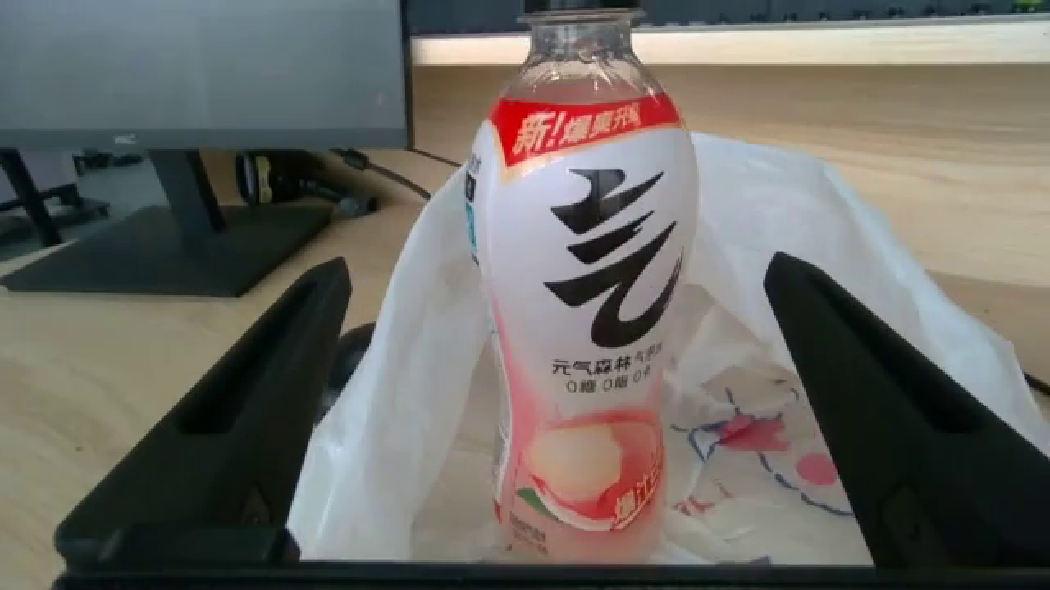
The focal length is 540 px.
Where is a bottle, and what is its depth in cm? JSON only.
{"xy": [581, 169], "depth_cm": 12.7}
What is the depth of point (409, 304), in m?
0.218
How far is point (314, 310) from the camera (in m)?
0.102
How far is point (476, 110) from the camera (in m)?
0.510
